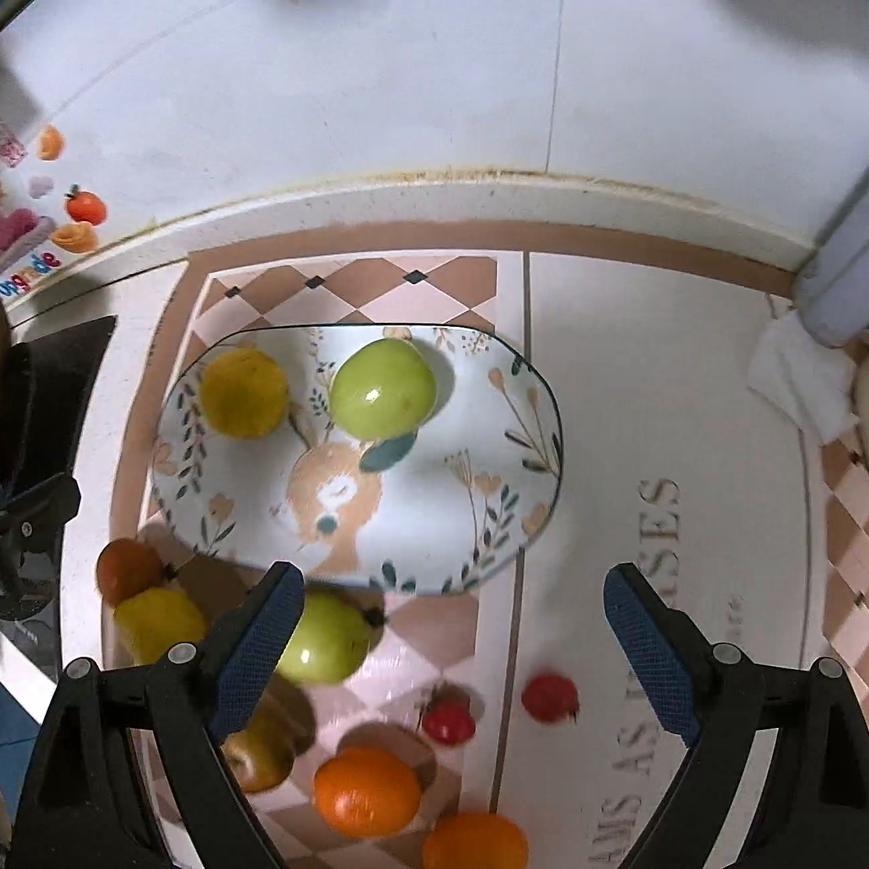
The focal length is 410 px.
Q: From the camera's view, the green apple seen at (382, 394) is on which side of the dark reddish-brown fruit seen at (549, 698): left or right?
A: left
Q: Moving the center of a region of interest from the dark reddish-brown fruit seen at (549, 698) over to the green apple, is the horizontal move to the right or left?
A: left
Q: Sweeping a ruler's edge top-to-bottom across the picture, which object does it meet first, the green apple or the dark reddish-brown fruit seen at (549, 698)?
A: the green apple
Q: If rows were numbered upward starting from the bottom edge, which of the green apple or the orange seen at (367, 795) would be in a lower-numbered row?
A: the orange
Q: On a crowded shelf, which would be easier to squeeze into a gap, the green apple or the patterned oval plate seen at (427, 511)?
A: the green apple
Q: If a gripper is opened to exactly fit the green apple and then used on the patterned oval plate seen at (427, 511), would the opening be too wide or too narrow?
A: too narrow
